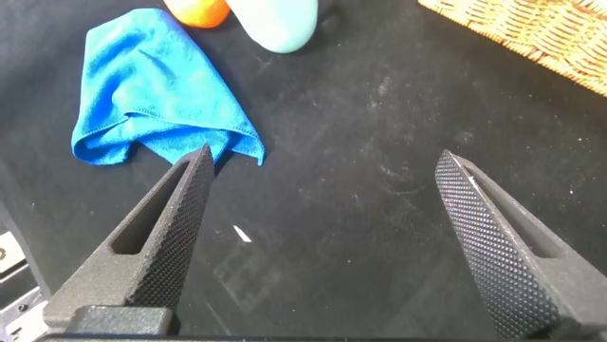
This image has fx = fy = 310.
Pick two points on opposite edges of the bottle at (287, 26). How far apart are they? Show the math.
Real size ~ 6.7 cm
Endpoints: (243, 26), (315, 26)
Size in pixels = 315 - 243 = 72 px
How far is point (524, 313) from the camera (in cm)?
7.3
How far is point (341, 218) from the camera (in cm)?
25.6
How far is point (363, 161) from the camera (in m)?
0.262
